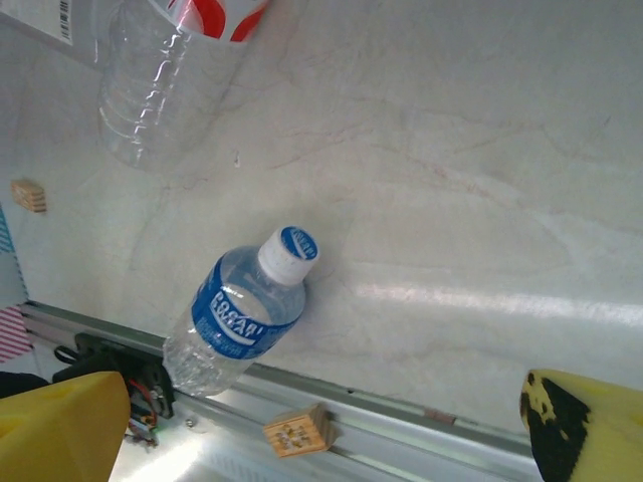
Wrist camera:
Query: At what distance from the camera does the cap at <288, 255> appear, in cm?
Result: 21.5 centimeters, roughly.
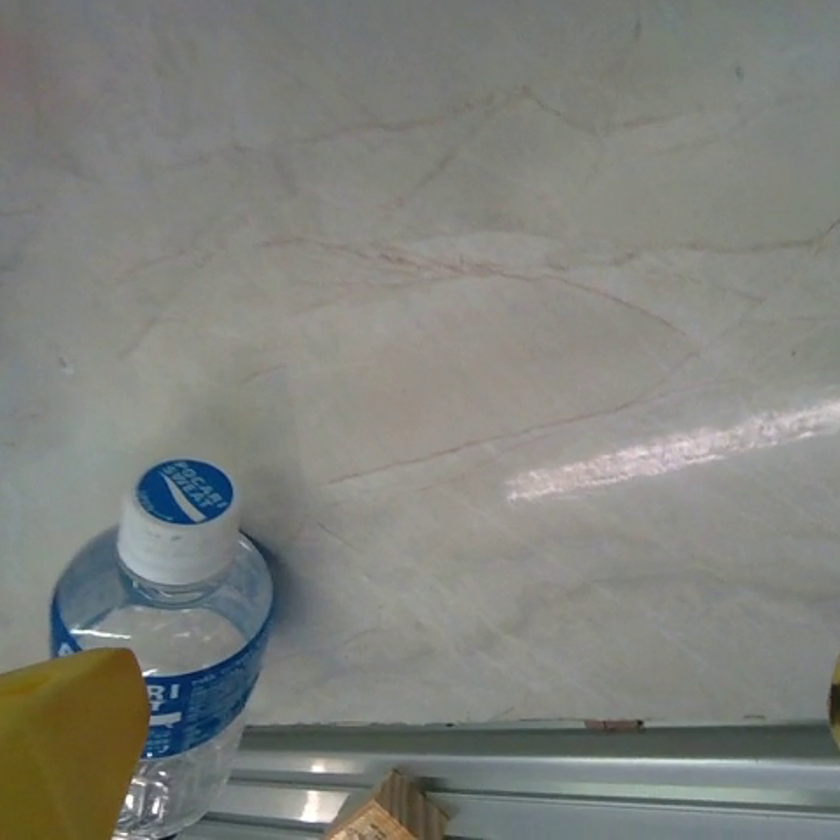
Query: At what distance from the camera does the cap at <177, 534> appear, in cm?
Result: 17.6 centimeters, roughly.
